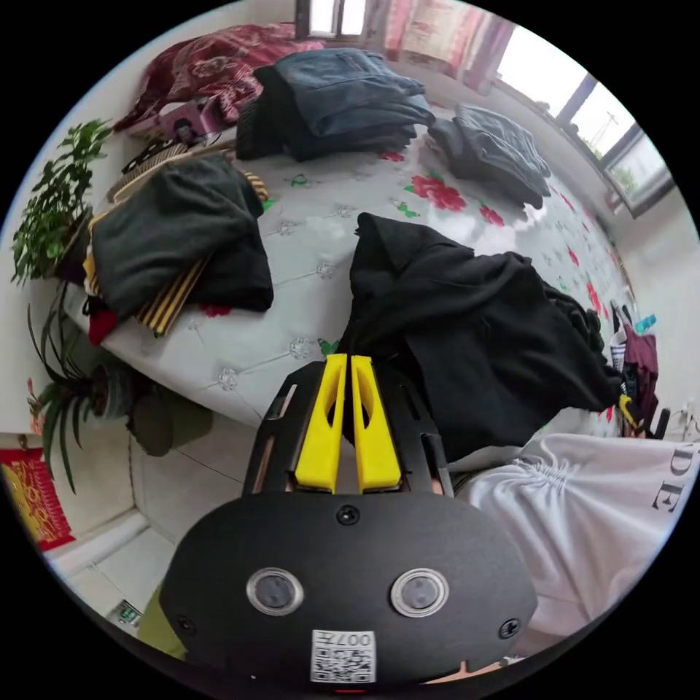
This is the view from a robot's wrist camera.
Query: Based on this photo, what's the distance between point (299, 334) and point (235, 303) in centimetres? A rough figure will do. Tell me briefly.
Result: About 11cm.
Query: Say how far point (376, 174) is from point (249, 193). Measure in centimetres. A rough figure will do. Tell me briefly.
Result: roughly 30cm
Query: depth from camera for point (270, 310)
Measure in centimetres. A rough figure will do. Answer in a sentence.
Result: It's 28cm away.
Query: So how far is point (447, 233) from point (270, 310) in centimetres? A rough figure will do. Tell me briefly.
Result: About 36cm apart.
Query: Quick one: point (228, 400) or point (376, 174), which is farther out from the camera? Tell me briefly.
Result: Probably point (376, 174).
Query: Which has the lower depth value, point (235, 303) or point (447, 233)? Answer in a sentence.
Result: I'd say point (235, 303).
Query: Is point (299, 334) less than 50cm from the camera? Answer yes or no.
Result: yes
